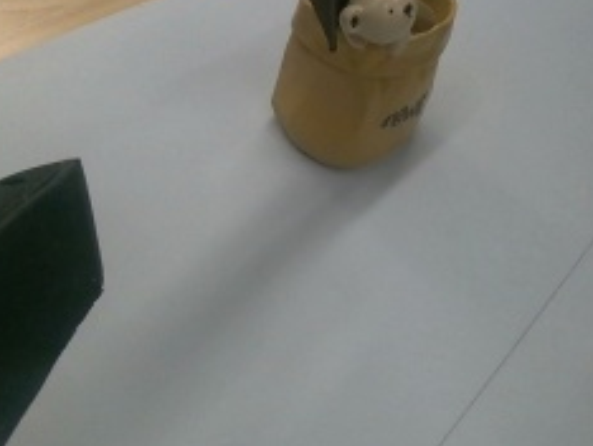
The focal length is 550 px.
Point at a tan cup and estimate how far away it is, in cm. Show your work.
Position in the image: (350, 92)
Endpoints: (289, 37), (431, 84)
Size in the image = √((431 − 289)² + (84 − 37)²) = 150 px
True size ≈ 7.2 cm
Distance from the camera = focal length × true size ÷ size in the image = 550 × 7.2 ÷ 150 = 26.4 cm
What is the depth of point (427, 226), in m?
0.279
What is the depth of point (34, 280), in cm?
7.0
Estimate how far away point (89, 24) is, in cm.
36.0
